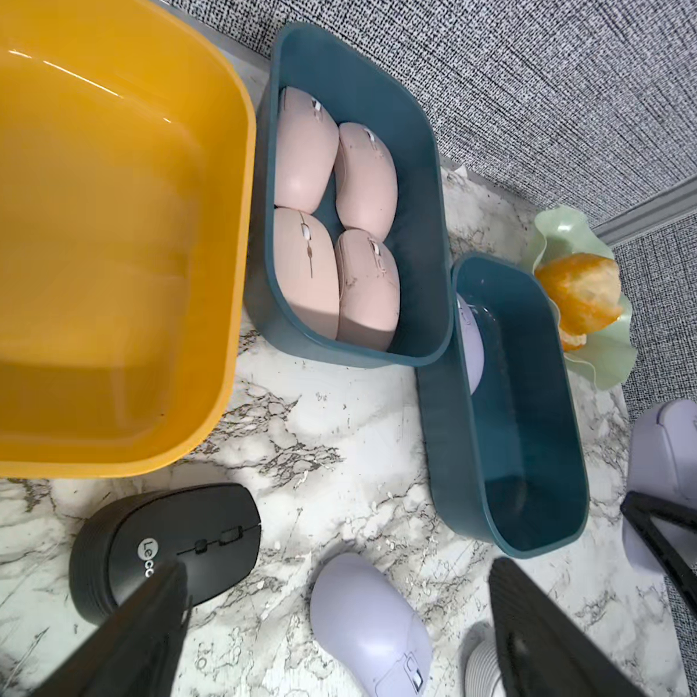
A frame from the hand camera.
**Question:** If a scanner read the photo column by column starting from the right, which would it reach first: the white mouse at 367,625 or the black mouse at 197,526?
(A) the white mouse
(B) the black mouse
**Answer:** A

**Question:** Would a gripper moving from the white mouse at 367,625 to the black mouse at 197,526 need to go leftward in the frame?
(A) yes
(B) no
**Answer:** A

